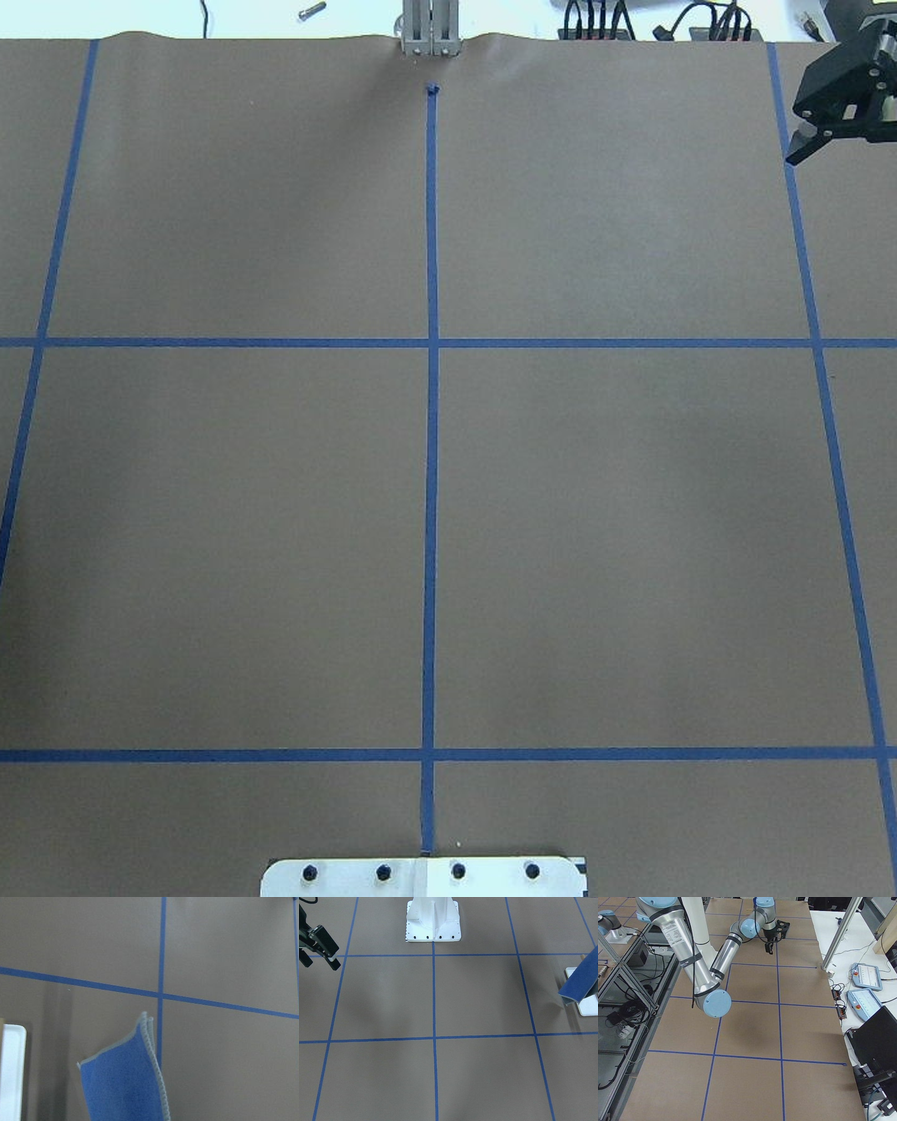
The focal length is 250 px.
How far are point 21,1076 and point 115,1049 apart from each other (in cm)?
18.6

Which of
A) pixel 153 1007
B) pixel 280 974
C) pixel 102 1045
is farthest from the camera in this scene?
pixel 280 974

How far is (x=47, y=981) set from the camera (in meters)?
0.368

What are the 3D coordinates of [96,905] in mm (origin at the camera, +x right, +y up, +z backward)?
(-88, 172, -417)

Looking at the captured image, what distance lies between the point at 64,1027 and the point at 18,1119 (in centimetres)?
13.5

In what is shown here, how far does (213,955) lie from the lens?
1.708 ft

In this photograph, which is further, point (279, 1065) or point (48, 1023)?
point (279, 1065)

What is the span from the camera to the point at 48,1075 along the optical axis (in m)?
0.353

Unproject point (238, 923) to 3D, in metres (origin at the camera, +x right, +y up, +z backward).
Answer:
(0.200, 0.195, -0.565)

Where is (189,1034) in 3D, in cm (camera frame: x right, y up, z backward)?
(7.5, -4.7, -47.0)

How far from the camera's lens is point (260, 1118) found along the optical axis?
1.721 feet

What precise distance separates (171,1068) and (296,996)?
0.401 metres

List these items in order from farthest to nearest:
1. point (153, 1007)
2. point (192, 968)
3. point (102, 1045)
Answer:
1. point (192, 968)
2. point (153, 1007)
3. point (102, 1045)

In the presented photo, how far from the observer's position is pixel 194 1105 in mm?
455

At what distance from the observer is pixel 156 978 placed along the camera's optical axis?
1.485 ft

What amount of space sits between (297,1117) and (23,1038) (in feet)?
1.982

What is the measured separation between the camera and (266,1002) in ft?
1.887

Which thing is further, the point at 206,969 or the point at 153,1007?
the point at 206,969

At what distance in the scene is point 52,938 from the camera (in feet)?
1.239

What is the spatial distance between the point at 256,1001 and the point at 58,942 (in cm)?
42.8

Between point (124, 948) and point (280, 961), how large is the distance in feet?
1.353

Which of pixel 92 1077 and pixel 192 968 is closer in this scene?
pixel 92 1077

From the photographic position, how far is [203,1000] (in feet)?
1.620
